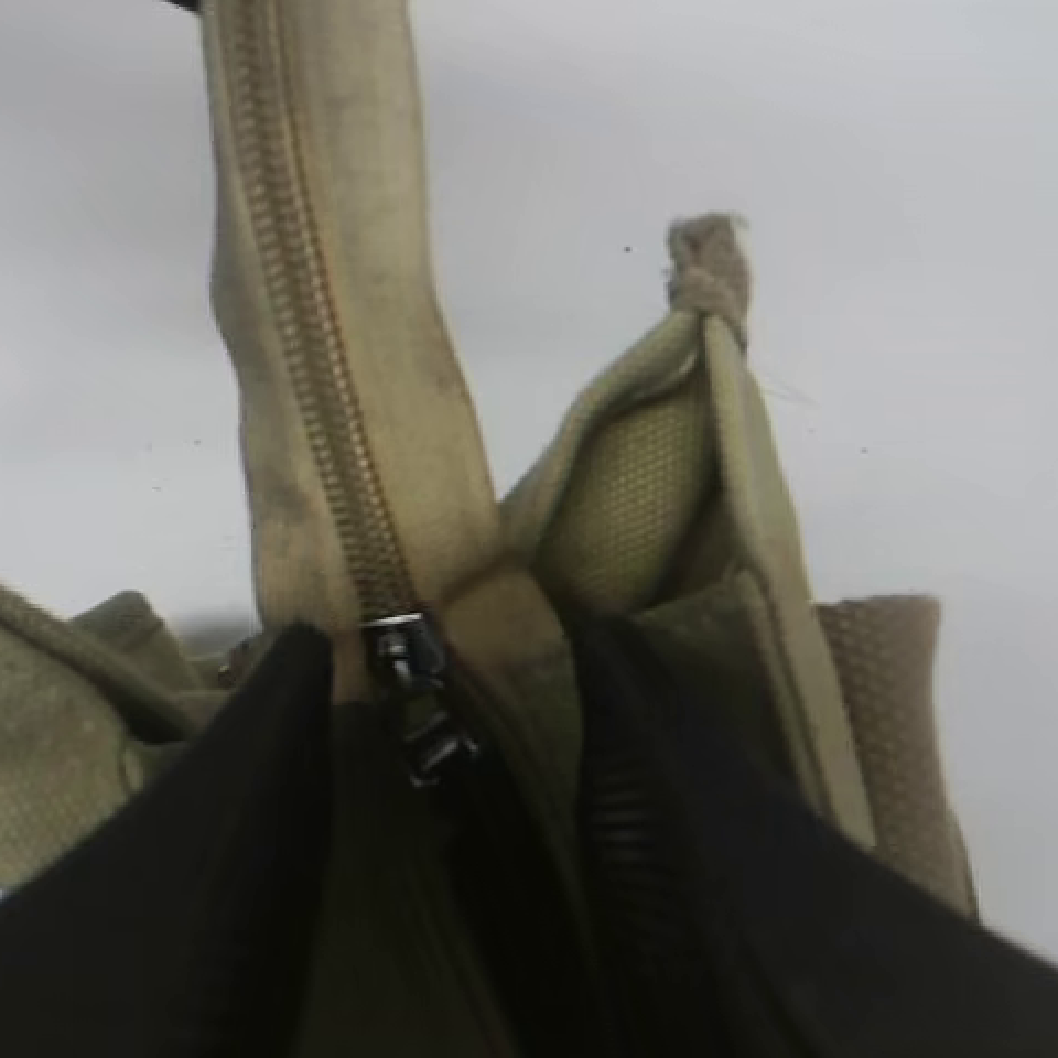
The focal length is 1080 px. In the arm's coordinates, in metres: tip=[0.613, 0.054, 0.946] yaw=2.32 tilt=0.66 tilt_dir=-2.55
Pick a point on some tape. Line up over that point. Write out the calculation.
Tape: pixel (318, 375)
Spot straight below the gripper: (455, 715)
Error right in the picture ≈ -0.016 m
Error up in the picture ≈ 0.034 m
Picture right, in the arm's axes = (cos(yaw), sin(yaw)) = (cos(2.32), sin(2.32)) = (-0.681, 0.732)
Picture up, in the arm's axes = (-sin(yaw), cos(yaw)) = (-0.732, -0.681)
Move = error right · picture right + error up · picture up = -0.016 · (-0.681, 0.732) + 0.034 · (-0.732, -0.681) = (-0.014, -0.035) m
Target = tip + move = (0.613, 0.054) + (-0.014, -0.035) = (0.599, 0.019) m
Distance to move = √((-0.014)² + (-0.035)²) = 0.038 m
Lined up before moving (within 0.02 m)? 0.038 ≥ 0.02, so no
